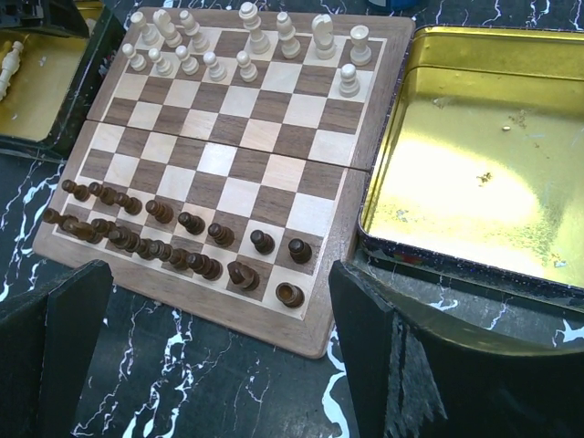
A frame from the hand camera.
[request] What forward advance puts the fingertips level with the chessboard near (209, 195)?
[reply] 0.151 metres
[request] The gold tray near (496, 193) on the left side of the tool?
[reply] no
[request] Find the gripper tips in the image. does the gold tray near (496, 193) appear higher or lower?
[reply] higher
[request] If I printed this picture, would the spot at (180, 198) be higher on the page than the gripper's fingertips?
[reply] yes
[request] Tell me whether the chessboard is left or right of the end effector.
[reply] left
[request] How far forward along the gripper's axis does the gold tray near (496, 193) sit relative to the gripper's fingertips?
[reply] 0.116 metres
